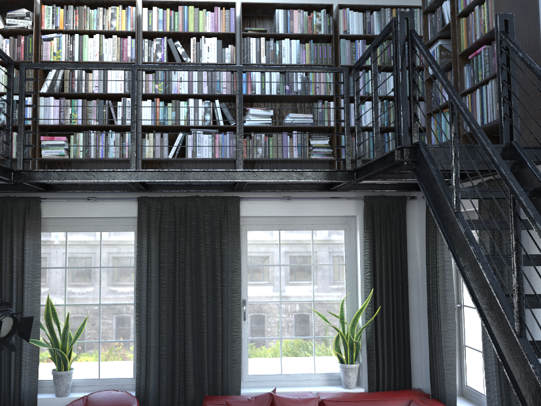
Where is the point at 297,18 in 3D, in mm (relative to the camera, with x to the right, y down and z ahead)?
(250, -1702, 5332)

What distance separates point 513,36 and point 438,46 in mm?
1078

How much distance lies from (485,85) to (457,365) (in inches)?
102

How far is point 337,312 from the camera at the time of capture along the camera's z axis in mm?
5593

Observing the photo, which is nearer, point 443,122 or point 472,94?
point 472,94

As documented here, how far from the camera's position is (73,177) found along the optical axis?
4369 mm

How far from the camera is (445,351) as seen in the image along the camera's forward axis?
493 centimetres

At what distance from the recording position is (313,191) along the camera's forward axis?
213 inches

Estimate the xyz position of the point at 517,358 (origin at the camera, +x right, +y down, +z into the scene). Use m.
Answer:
(0.99, 0.62, 2.37)

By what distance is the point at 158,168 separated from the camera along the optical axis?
535 cm

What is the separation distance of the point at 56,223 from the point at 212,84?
196 cm

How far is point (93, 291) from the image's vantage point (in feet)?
17.6

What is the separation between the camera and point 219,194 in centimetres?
540

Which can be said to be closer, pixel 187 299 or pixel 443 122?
pixel 443 122

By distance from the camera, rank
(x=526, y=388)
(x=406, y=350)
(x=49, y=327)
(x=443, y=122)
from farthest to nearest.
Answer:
(x=406, y=350) → (x=49, y=327) → (x=443, y=122) → (x=526, y=388)

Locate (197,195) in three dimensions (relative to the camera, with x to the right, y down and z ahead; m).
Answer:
(-0.67, -0.07, 5.29)

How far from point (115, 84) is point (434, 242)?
314 centimetres

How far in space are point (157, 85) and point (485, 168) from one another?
9.79 ft

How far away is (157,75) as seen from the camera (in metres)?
5.14

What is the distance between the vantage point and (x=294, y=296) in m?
5.56

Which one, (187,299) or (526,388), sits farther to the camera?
(187,299)

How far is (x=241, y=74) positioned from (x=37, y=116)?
74.0 inches

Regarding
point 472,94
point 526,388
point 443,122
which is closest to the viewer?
point 526,388
